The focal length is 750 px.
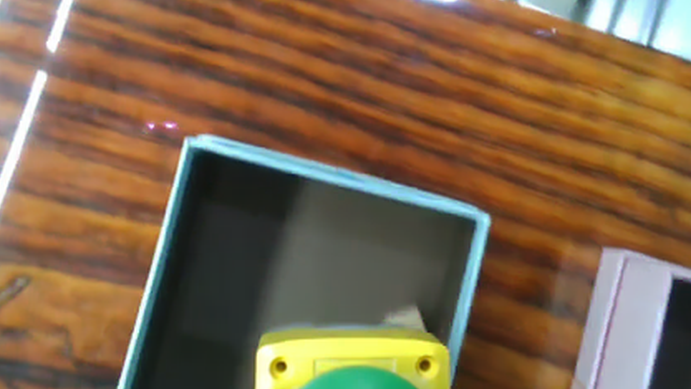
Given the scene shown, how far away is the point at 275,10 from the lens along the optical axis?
0.41 meters

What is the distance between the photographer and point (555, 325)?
41.0cm

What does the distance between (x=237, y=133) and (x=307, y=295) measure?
0.10m

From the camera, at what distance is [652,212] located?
41.1 cm

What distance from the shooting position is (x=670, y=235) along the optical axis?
411mm

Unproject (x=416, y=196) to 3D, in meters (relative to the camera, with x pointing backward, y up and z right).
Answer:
(-0.350, -0.001, 0.034)

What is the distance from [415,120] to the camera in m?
0.41

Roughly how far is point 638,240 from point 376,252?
14.6 cm

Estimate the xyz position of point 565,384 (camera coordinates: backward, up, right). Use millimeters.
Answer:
(-409, -105, 122)

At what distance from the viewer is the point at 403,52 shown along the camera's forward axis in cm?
41.4

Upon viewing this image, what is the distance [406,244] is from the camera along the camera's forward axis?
15.92 inches

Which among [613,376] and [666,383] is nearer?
[613,376]

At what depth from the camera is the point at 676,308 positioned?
403 millimetres

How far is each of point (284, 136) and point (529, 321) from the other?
6.68 inches

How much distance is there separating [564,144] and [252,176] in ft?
0.56

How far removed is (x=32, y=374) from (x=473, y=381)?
0.24 m

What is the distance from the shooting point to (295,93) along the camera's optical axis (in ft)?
1.36

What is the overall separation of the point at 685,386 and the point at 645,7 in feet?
0.69

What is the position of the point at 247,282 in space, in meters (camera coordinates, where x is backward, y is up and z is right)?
(-0.403, -0.047, -0.052)

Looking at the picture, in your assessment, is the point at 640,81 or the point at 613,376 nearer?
the point at 613,376
